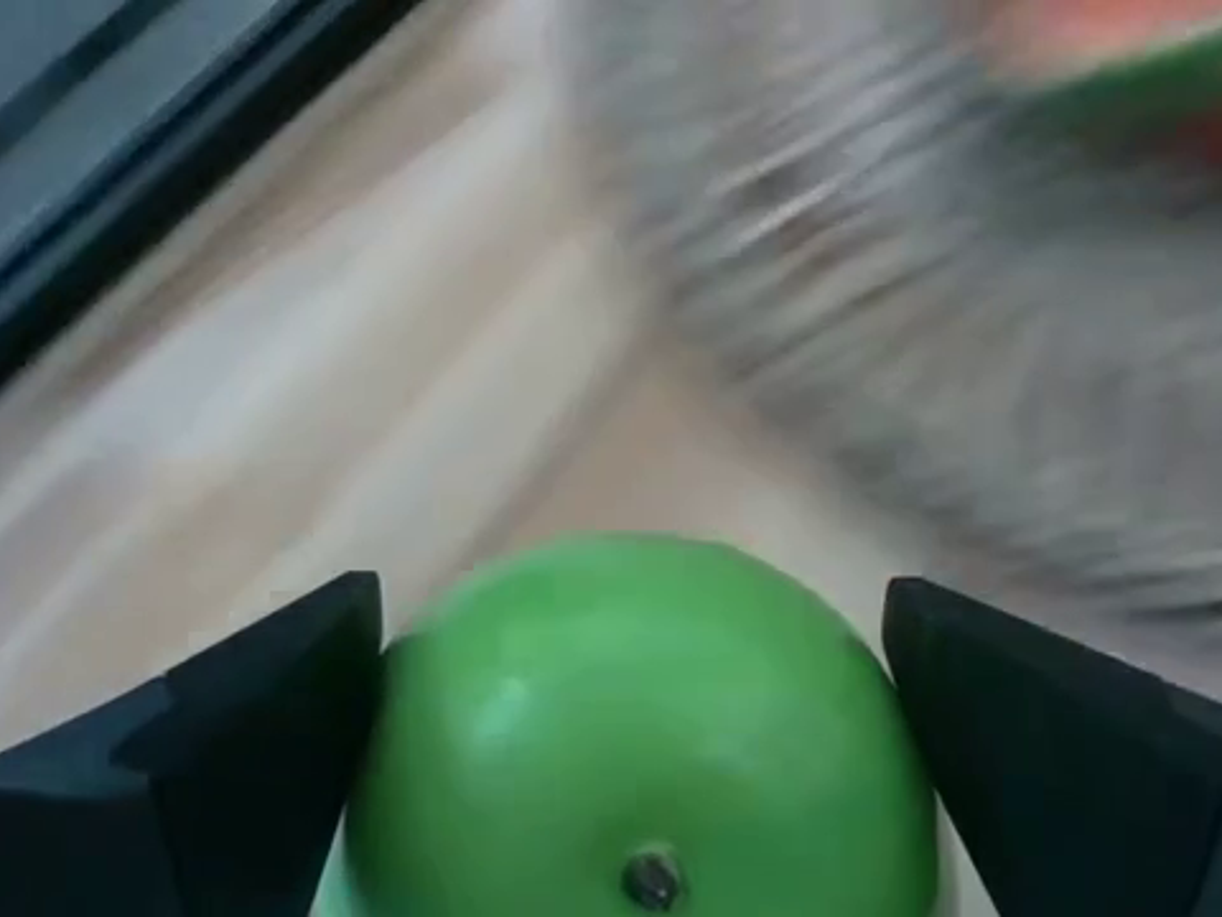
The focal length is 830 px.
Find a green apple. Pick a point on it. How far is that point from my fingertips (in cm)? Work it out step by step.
Where the fingertips would meet: pixel (638, 612), depth ~ 11.0 cm
Green apple: pixel (642, 760), depth ~ 8.2 cm
Ahead = object depth - fingertip depth = 8.2 - 11.0 = -2.8 cm
Right of the fingertips ~ -0.2 cm
Down from the fingertips ~ 1.0 cm
Straight-line distance = sqrt(ahead**2 + right**2 + down**2) = sqrt((-2.8)**2 + (-0.2)**2 + 1.0**2) = 3.0 cm
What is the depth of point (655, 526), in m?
0.221
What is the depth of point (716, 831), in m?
0.080
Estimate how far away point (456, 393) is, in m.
0.236
